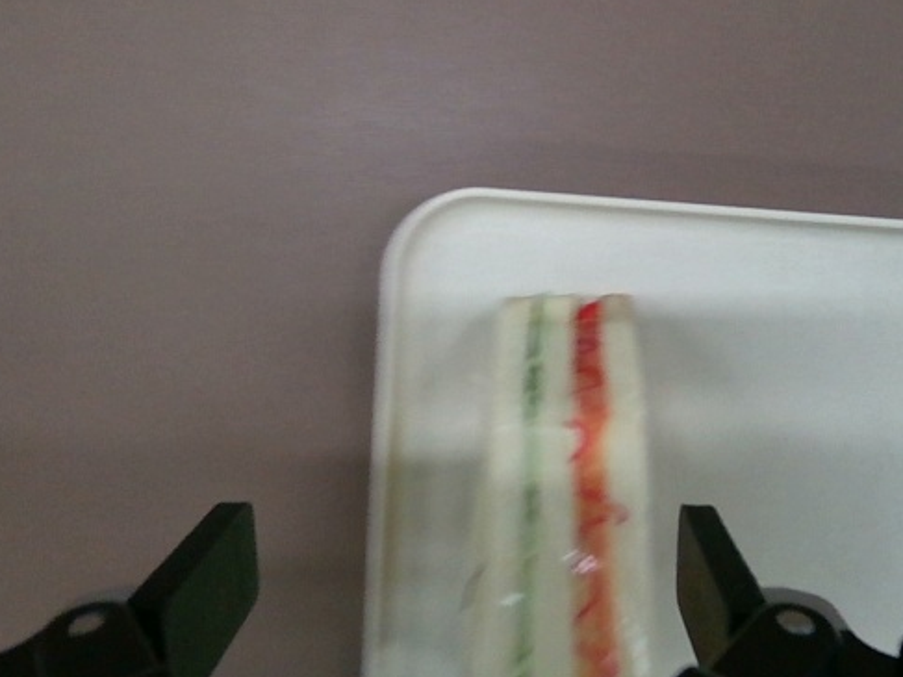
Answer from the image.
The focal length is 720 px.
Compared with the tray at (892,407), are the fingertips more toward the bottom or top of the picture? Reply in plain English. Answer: The fingertips are nearer the bottom of the picture than the tray at (892,407).
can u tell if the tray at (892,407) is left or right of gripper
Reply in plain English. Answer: Easy: right.
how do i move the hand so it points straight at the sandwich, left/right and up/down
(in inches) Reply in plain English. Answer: Just 0.9 inches right and 0.8 inches down.
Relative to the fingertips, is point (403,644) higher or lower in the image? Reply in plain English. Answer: Point (403,644) is lower in the image.
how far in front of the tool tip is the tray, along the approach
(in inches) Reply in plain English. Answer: That'd be 4.6 inches.
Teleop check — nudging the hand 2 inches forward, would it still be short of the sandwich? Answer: no
